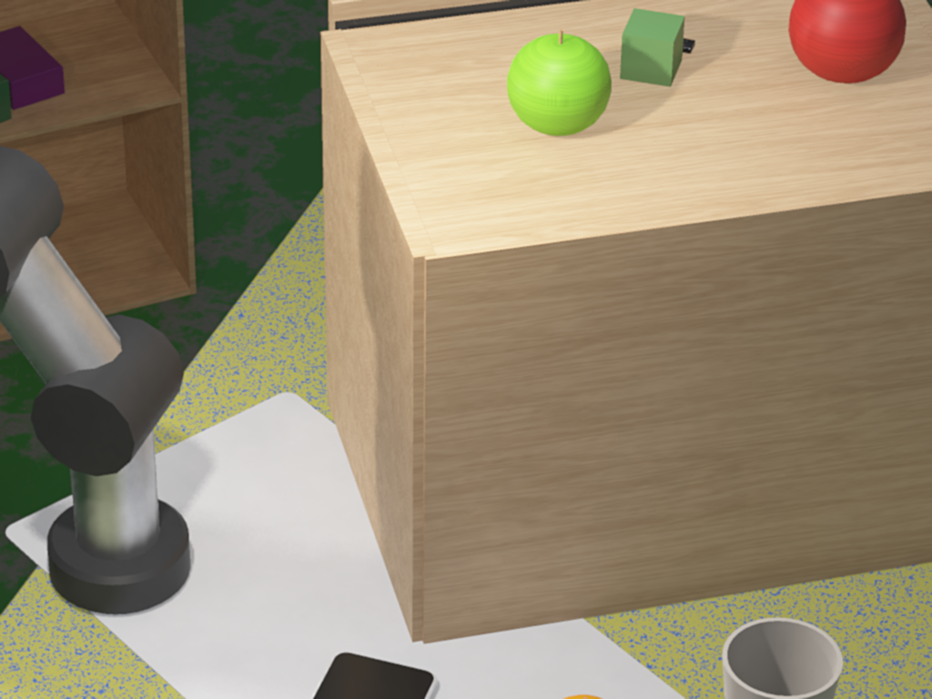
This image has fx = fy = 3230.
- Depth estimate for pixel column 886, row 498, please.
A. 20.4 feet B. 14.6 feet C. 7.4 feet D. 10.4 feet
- C.
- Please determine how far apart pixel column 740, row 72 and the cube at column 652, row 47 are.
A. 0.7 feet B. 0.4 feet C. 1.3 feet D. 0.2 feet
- D.
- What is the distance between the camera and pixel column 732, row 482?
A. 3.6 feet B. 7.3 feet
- B.
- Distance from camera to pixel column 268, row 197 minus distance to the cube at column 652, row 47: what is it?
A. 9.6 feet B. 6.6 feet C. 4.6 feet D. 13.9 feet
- B.
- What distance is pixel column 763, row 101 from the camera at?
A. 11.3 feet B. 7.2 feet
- B.
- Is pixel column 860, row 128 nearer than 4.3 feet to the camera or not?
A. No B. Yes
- A.
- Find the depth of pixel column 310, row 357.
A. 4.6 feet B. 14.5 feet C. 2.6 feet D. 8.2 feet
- D.
